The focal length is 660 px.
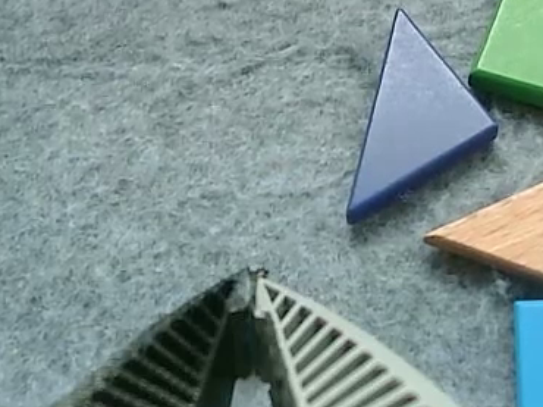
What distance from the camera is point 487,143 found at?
173 mm

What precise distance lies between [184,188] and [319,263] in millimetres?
46

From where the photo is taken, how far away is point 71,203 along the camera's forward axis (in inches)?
7.89

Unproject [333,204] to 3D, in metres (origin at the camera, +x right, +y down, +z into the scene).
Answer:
(0.017, 0.000, 0.181)

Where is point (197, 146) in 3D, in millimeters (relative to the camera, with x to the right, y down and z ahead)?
(-22, -17, 197)

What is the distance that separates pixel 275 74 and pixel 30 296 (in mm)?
96

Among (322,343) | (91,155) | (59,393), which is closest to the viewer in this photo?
(322,343)

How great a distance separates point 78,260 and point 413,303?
95mm

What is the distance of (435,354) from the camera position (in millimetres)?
162

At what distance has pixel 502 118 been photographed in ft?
0.587

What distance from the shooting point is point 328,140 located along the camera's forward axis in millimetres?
189

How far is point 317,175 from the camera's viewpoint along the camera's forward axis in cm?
18.5

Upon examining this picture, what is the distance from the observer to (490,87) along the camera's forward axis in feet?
0.579

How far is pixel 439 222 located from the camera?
6.81 inches

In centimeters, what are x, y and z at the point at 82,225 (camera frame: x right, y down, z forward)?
(-5.5, 0.6, 19.7)

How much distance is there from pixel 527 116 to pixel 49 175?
0.141 m

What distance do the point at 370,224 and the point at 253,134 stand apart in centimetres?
4.5

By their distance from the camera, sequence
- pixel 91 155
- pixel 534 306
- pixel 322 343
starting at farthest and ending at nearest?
pixel 91 155, pixel 534 306, pixel 322 343

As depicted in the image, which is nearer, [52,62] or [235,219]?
[235,219]

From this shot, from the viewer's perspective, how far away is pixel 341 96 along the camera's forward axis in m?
0.193

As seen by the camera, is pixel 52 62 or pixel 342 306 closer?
pixel 342 306

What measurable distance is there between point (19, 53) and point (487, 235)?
163 millimetres

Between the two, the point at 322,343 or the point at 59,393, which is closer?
the point at 322,343
